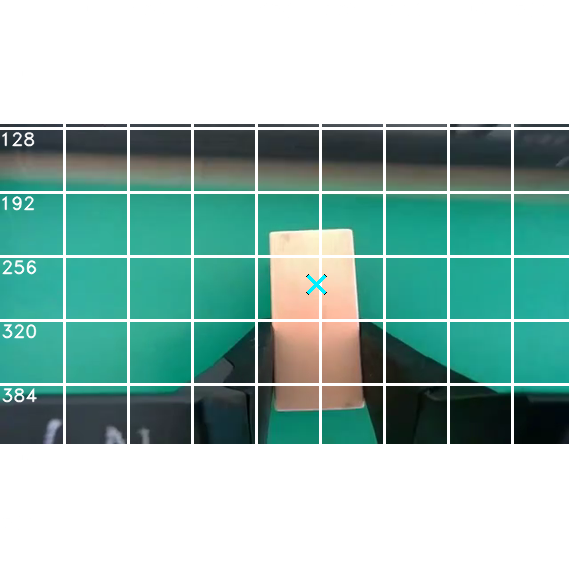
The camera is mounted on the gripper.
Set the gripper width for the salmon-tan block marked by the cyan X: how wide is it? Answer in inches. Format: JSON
{"result_in": 1.1}
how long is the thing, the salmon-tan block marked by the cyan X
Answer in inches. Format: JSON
{"result_in": 2.3}
